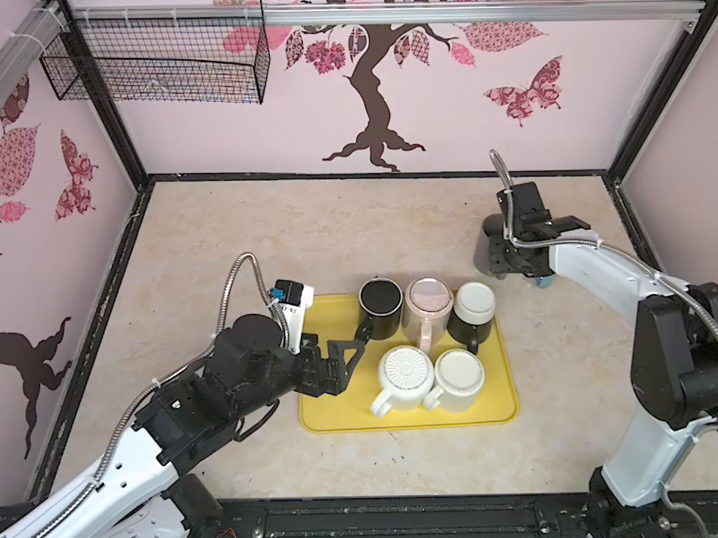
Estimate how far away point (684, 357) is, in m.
0.494
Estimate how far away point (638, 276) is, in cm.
55.8
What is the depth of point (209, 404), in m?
0.544
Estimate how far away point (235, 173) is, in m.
1.258
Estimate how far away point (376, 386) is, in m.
0.837
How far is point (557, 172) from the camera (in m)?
1.277
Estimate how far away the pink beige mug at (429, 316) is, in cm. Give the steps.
Physical span ≈ 13.8 cm
Edges: (429, 276), (429, 355)
Apparent span = 355 - 276 = 79 px
Focal length ≈ 500 px
Distance from the camera = focal length * physical span / apparent span = 500 * 13.8 / 79 = 87.3 cm
